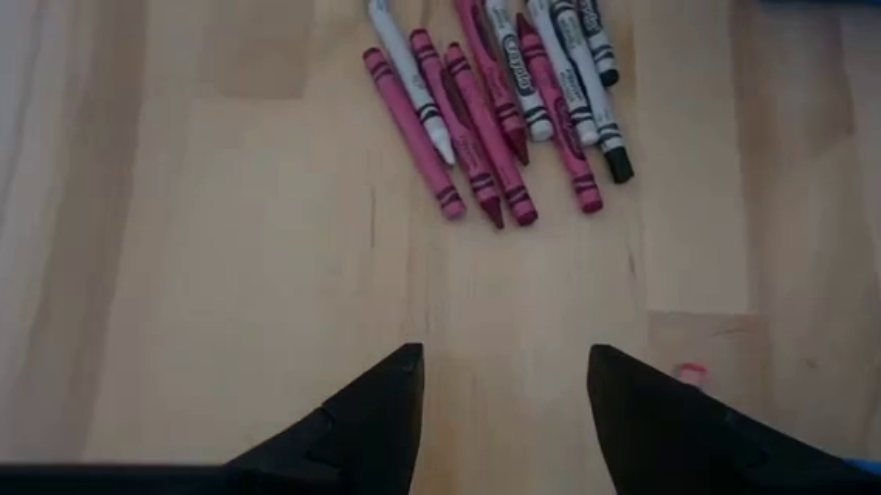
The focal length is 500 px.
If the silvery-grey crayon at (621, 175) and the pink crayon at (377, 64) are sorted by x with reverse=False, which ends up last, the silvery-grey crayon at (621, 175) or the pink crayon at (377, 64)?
The silvery-grey crayon.
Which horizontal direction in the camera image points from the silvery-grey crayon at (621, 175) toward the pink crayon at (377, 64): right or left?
Left.
